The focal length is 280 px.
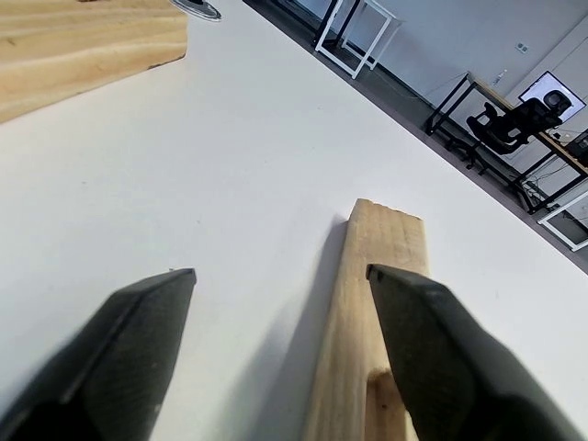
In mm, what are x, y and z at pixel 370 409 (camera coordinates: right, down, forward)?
(27, 56, 94)

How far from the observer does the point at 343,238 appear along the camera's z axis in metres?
0.181

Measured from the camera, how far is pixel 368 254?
0.144 m

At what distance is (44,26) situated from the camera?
13.0cm

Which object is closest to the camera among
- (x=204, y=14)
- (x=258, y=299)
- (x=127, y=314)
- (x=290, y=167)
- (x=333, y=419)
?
(x=127, y=314)

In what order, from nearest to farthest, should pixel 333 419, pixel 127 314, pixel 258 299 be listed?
1. pixel 127 314
2. pixel 333 419
3. pixel 258 299

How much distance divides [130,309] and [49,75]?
0.476 ft

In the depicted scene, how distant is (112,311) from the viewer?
6.4 cm

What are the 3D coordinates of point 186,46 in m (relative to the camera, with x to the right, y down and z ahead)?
(-0.087, -0.167, 0.236)

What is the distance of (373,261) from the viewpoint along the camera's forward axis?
0.140 meters

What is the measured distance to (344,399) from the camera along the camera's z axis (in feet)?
0.303

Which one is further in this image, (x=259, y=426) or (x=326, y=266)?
(x=326, y=266)

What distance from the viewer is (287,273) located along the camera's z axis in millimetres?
143

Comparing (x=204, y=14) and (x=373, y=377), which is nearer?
(x=373, y=377)

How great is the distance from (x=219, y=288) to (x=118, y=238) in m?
0.047

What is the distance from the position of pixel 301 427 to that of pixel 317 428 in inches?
0.65

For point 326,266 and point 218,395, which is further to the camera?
point 326,266

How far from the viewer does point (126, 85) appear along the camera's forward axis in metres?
0.181

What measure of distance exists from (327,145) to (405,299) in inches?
8.15

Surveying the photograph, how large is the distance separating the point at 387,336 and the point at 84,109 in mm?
187

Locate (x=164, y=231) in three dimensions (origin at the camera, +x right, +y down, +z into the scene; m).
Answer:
(-0.057, -0.005, 0.128)

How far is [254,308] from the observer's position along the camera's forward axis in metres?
0.122

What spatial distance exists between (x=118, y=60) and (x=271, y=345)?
0.639 feet
